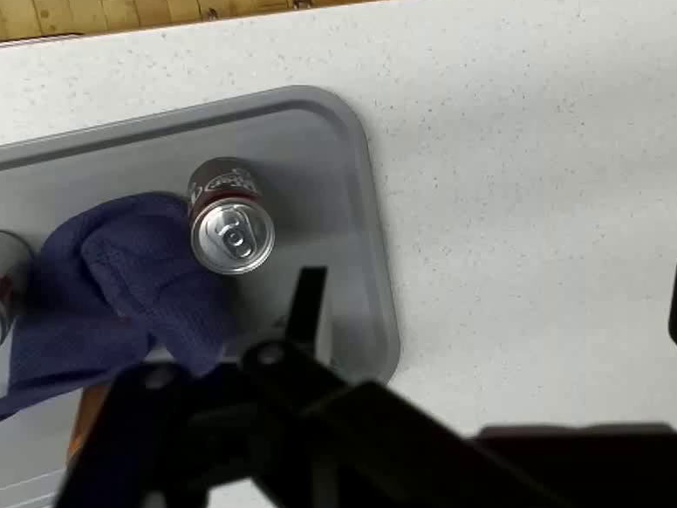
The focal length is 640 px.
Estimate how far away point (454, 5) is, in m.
0.519
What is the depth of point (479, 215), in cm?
59.1
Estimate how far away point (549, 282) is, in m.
0.639
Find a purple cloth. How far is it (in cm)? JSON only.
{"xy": [126, 292], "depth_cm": 44.7}
